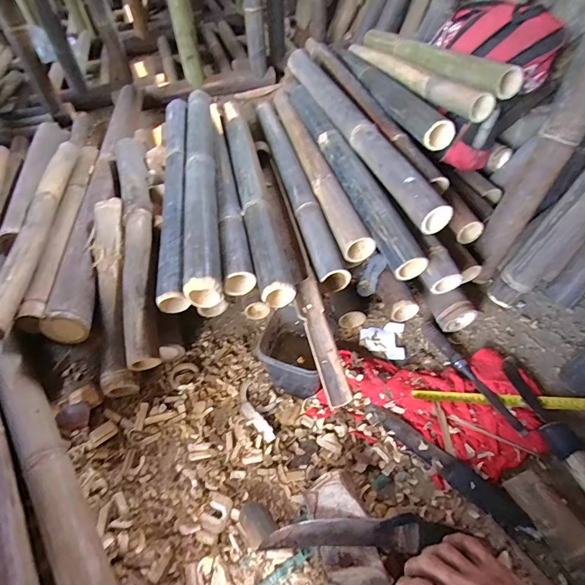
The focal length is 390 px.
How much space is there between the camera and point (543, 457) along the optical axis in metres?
0.582

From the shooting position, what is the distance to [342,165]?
0.778 metres

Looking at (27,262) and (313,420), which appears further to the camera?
(27,262)

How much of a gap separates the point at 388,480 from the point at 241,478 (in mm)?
224

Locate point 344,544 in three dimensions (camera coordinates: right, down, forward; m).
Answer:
(0.066, 0.325, 0.496)

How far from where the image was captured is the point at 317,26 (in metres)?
1.474

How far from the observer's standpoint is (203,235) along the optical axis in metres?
0.664

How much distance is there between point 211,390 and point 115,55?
1283 mm

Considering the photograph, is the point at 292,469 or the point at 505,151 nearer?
the point at 292,469

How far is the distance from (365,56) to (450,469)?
1034mm

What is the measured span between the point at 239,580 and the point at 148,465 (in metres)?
0.220

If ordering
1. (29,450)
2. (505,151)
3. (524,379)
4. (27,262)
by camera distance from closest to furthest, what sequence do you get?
(29,450) → (524,379) → (27,262) → (505,151)

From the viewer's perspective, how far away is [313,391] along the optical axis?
25.52 inches

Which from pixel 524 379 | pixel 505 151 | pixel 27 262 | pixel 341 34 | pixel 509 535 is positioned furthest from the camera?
pixel 341 34

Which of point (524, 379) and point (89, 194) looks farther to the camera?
point (89, 194)

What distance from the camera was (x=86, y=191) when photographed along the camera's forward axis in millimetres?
946

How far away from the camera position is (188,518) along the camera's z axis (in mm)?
568

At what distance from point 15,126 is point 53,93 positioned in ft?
0.549

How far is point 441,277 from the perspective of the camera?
63.0 centimetres

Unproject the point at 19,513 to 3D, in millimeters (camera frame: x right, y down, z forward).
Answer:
(-377, 306, 533)

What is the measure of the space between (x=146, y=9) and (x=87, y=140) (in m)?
1.011

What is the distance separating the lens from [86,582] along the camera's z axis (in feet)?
1.558

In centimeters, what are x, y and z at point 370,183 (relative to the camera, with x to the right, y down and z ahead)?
(14.6, -20.2, 71.6)
